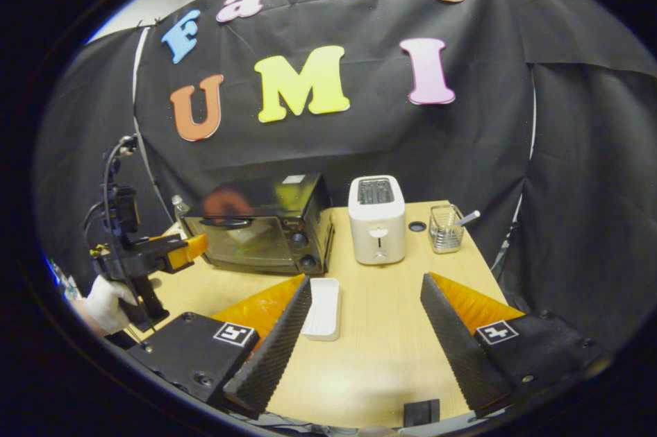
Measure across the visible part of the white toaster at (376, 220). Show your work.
True size ≈ 11.8 cm
Opposite edges: (350, 222), (405, 218)
Apparent size = √((405 − 350)² + (222 − 218)²) = 55 px
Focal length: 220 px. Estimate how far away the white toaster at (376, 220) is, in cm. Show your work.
Depth = focal length × true size ÷ apparent size = 220 × 11.8 ÷ 55 = 47.2 cm
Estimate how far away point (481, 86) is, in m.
0.63
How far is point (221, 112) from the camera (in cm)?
72.2
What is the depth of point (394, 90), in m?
0.69
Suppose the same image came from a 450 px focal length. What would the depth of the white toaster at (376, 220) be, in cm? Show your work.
Depth = focal length × true size ÷ apparent size = 450 × 11.8 ÷ 55 = 96.5 cm
